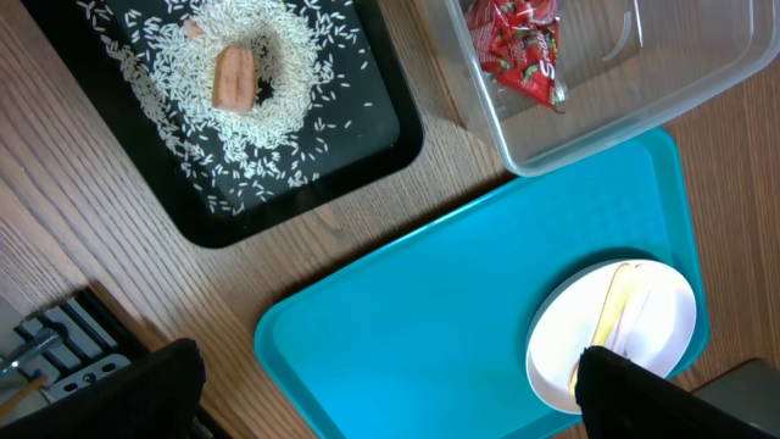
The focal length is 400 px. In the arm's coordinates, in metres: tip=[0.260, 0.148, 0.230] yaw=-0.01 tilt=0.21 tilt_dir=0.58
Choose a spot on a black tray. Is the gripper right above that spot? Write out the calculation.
Black tray: pixel (361, 164)
Going straight down, the gripper lands at: (339, 164)
Offset right in the image ≈ 0.017 m
Offset up in the image ≈ 0.000 m
Image right, in the arm's axes = (cos(yaw), sin(yaw)) = (cos(-0.01), sin(-0.01)) = (1.000, -0.010)
Image up, in the arm's axes = (-sin(yaw), cos(yaw)) = (0.010, 1.000)
Move = offset right * image right + offset up * image up = 0.017 * (1.000, -0.010) + 0.000 * (0.010, 1.000) = (0.017, 0.000) m
Goal = tip + move = (0.260, 0.148) + (0.017, 0.000) = (0.277, 0.148) m
Length of the move = sqrt(0.017^2 + 0.000^2) = 0.017 m
Lined up (within 0.02 m)? 0.017 < 0.02, so yes
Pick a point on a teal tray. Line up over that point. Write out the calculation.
Teal tray: pixel (391, 346)
Going straight down, the gripper lands at: (339, 164)
Offset right in the image ≈ 0.044 m
Offset up in the image ≈ -0.180 m
Image right, in the arm's axes = (cos(yaw), sin(yaw)) = (cos(-0.01), sin(-0.01)) = (1.000, -0.010)
Image up, in the arm's axes = (-sin(yaw), cos(yaw)) = (0.010, 1.000)
Move = offset right * image right + offset up * image up = 0.044 * (1.000, -0.010) + (-0.180) * (0.010, 1.000) = (0.042, -0.180) m
Goal = tip + move = (0.260, 0.148) + (0.042, -0.180) = (0.302, -0.032) m
Length of the move = sqrt(0.042^2 + (-0.180)^2) = 0.185 m
Lined up before the move (within 0.02 m)? 0.185 >= 0.02, so no
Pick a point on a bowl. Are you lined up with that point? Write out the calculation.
Bowl: pixel (564, 321)
Going straight down, the gripper lands at: (339, 164)
Offset right in the image ≈ 0.222 m
Offset up in the image ≈ -0.165 m
Image right, in the arm's axes = (cos(yaw), sin(yaw)) = (cos(-0.01), sin(-0.01)) = (1.000, -0.010)
Image up, in the arm's axes = (-sin(yaw), cos(yaw)) = (0.010, 1.000)
Move = offset right * image right + offset up * image up = 0.222 * (1.000, -0.010) + (-0.165) * (0.010, 1.000) = (0.220, -0.167) m
Goal = tip + move = (0.260, 0.148) + (0.220, -0.167) = (0.480, -0.019) m
Length of the move = sqrt(0.220^2 + (-0.167)^2) = 0.276 m
Lined up (within 0.02 m)? 0.276 >= 0.02, so no
